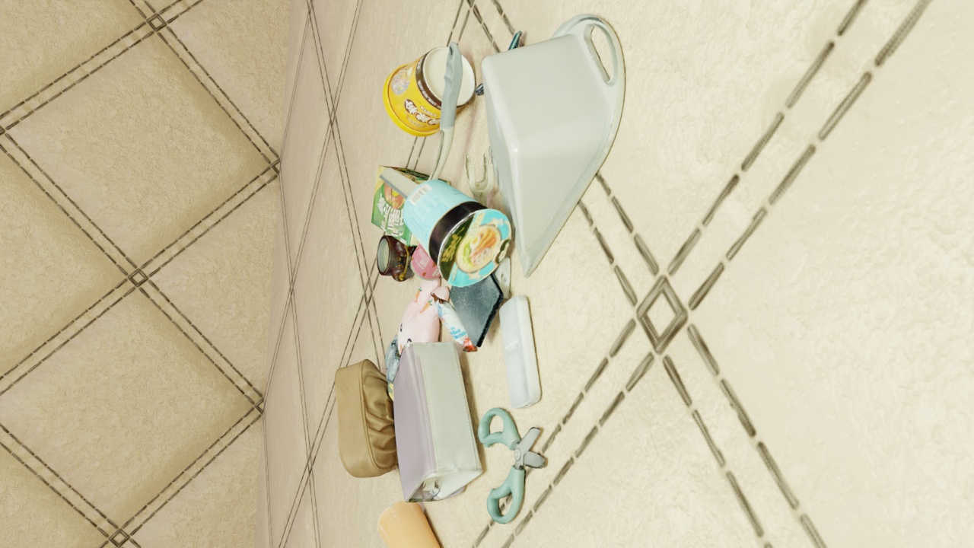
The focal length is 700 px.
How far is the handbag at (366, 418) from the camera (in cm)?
125.1
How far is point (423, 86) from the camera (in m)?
1.032
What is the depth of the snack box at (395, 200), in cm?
123.2
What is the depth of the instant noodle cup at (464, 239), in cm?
90.3
